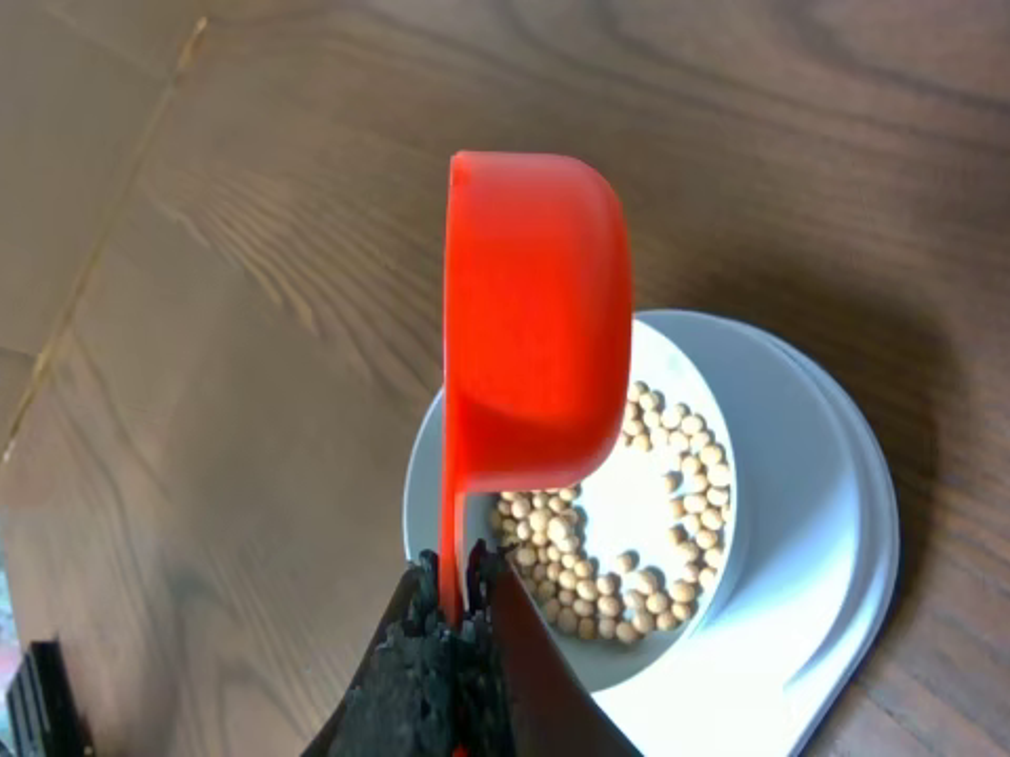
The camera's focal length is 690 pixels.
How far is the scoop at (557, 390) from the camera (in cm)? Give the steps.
Real span ≈ 2.9 cm
Edge pixels: (444, 388), (625, 392)
Apparent span = √((625 - 444)² + (392 - 388)²) = 181 px
Depth = focal length · real span / apparent span = 690 · 2.9 / 181 = 11.1 cm
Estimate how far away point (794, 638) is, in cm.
19.5
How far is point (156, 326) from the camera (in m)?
0.648
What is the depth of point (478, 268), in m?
0.103
